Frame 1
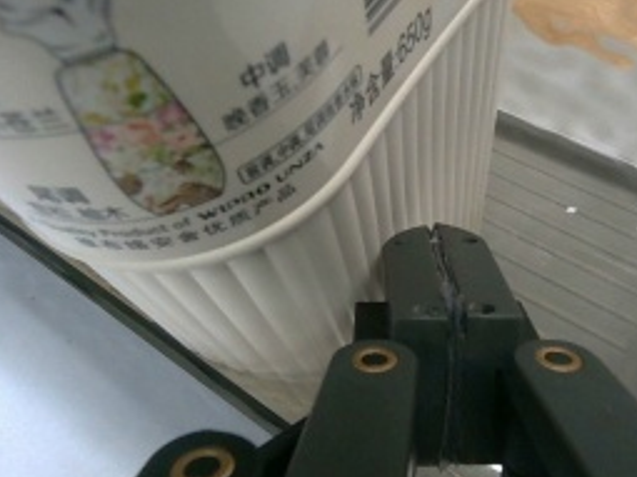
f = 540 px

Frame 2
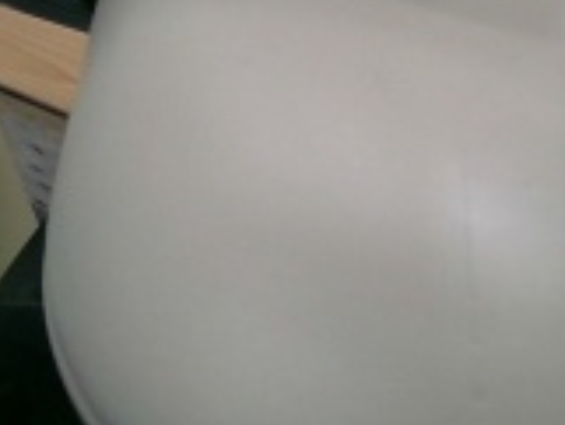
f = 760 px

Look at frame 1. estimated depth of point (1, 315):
0.208 m.
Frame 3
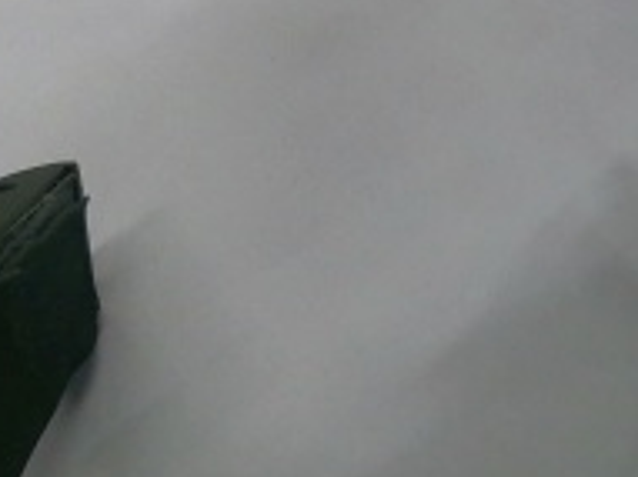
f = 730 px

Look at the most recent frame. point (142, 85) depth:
0.114 m.
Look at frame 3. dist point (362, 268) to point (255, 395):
0.023 m.
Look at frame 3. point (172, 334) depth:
0.097 m.
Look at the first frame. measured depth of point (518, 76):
0.196 m.
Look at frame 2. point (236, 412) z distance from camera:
0.061 m.
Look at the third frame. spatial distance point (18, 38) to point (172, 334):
0.059 m.
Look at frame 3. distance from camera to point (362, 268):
0.102 m.
